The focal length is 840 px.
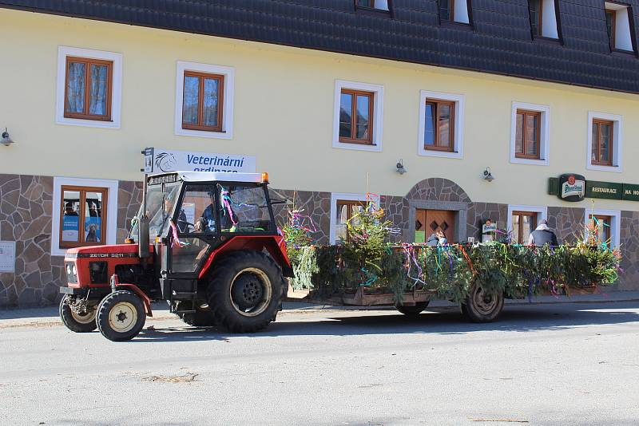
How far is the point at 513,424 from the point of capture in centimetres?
659

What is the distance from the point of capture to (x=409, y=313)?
15.2 meters

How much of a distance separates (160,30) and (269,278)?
6.84 metres

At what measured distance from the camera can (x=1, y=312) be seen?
14953 mm

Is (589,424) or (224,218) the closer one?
(589,424)

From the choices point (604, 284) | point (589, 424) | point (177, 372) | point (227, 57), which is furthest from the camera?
point (227, 57)

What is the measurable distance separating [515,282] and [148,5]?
27.9 feet

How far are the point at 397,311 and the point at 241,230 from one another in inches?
200

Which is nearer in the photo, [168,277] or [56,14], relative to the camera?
[168,277]

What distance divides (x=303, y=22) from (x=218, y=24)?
1961 mm

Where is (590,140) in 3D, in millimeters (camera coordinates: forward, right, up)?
(22406, 7243, 1952)

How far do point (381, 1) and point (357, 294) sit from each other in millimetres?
8796

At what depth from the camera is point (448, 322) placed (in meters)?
14.2

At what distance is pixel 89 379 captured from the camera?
322 inches

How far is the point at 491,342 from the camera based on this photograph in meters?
11.5

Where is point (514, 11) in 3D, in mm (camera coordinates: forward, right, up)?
(20812, 4845, 5004)

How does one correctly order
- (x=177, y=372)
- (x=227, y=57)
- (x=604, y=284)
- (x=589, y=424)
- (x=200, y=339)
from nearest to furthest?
(x=589, y=424) < (x=177, y=372) < (x=200, y=339) < (x=604, y=284) < (x=227, y=57)

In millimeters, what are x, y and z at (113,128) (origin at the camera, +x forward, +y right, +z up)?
(16359, -4026, 1643)

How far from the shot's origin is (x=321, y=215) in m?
18.6

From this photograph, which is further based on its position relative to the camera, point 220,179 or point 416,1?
point 416,1

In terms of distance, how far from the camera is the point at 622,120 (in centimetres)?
2303

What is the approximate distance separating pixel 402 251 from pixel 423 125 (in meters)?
7.34

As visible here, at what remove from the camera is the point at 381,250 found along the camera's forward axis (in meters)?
13.0
